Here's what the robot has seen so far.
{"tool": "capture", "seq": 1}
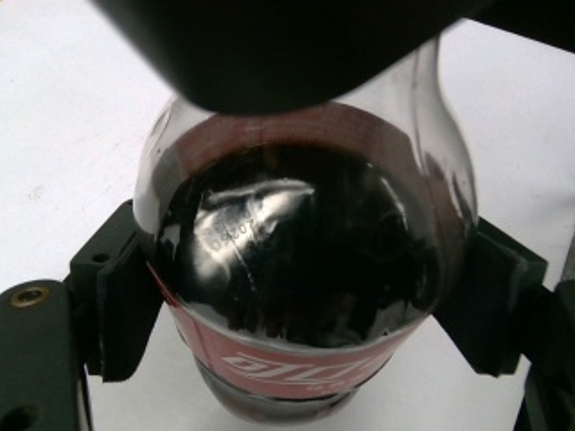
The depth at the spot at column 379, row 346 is 7.3 centimetres.
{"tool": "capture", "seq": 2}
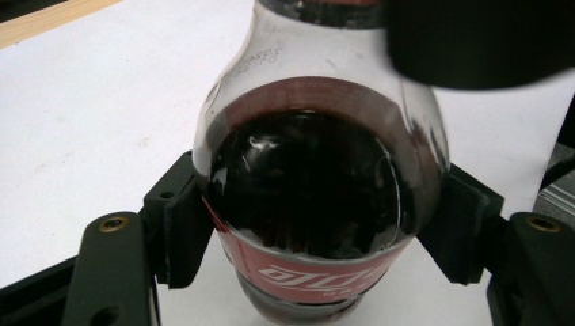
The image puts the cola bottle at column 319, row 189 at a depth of 6.4 centimetres.
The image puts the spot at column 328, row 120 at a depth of 6.4 centimetres.
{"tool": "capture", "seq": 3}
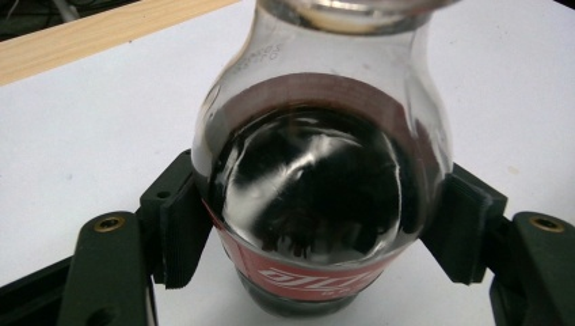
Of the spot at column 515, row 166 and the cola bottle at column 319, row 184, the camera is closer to the cola bottle at column 319, row 184.
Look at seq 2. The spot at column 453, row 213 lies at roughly 8.2 centimetres from the camera.
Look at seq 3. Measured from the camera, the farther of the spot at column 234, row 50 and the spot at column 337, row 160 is the spot at column 234, row 50.
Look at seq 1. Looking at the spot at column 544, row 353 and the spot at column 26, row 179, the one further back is the spot at column 26, row 179.
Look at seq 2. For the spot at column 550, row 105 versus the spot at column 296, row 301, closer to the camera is the spot at column 296, row 301.
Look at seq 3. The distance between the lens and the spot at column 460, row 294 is 15.0 centimetres.
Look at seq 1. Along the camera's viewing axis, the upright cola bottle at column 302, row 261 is 6.5 centimetres out.
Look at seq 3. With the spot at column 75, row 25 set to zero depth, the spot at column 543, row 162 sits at -9.9 centimetres.
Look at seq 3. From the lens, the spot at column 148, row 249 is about 7.2 centimetres away.
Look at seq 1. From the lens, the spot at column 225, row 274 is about 6.6 centimetres away.
